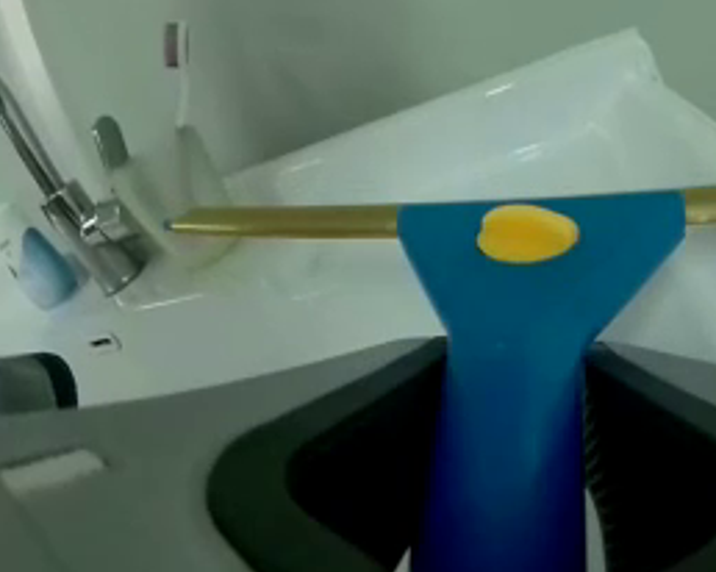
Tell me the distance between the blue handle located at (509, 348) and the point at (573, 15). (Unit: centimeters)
~39.1 centimeters
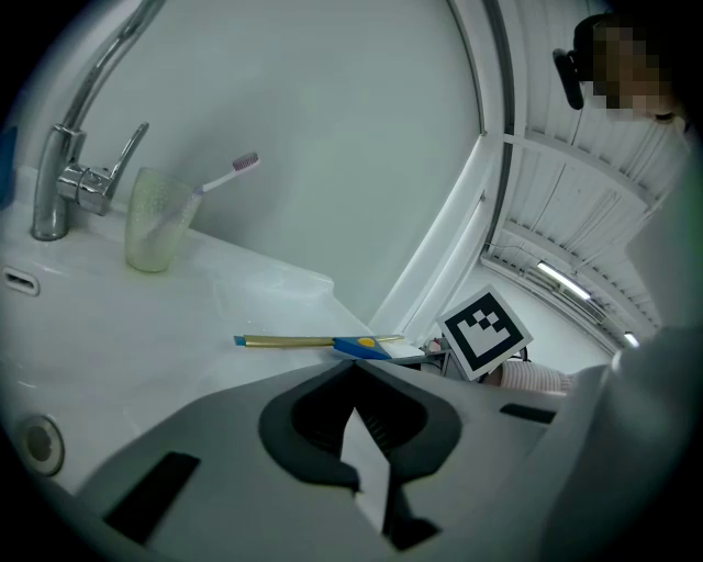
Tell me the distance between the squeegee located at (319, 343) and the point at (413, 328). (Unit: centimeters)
~191.3 centimeters
